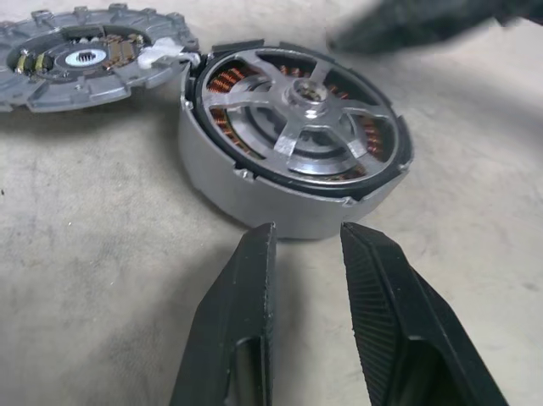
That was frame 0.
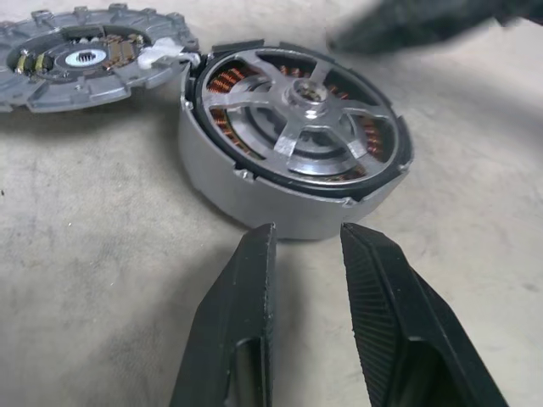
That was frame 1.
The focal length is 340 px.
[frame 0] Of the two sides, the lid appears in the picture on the left.
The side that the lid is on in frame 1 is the left.
